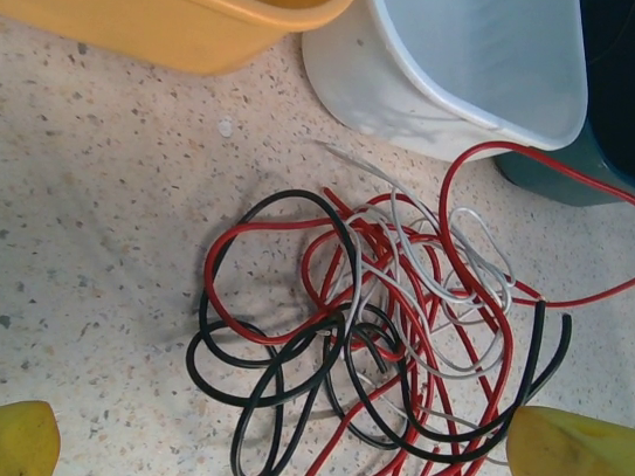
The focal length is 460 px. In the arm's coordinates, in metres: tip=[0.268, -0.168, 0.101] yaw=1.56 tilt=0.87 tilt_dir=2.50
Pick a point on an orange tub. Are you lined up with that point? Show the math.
Orange tub: at (170, 29)
Going straight down, the gripper lands at: (141, 394)
Error right in the picture ~ -0.011 m (as if seen from straight overhead; perspective puts the point's pixel right of the landing spot)
Error up in the picture ~ 0.119 m
Picture right, in the arm's axes = (cos(yaw), sin(yaw)) = (cos(1.56), sin(1.56)) = (0.011, 1.000)
Picture up, in the arm's axes = (-sin(yaw), cos(yaw)) = (-1.000, 0.011)
Move = error right * picture right + error up * picture up = -0.011 * (0.011, 1.000) + 0.119 * (-1.000, 0.011) = (-0.119, -0.010) m
Target = tip + move = (0.268, -0.168) + (-0.119, -0.010) = (0.149, -0.178) m
Distance to move = sqrt((-0.119)**2 + (-0.010)**2) = 0.119 m
Lined up (within 0.02 m)? 0.119 >= 0.02, so no
